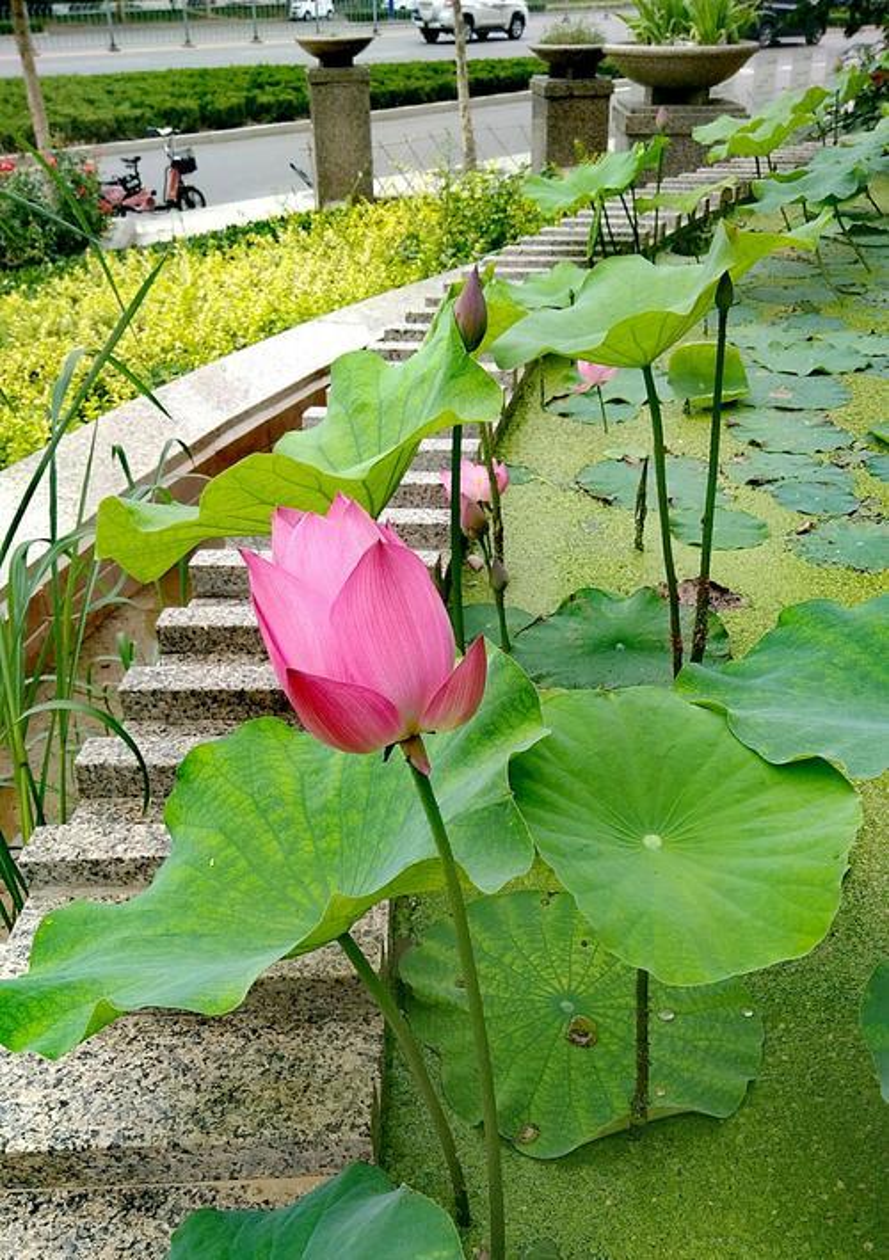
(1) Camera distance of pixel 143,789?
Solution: 86.6 inches.
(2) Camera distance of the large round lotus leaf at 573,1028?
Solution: 72.8 inches.
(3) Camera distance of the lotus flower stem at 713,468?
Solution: 85.5 inches.
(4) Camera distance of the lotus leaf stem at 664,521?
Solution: 84.5 inches.
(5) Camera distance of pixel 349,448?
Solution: 76.6 inches.
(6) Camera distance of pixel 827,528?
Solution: 117.6 inches.
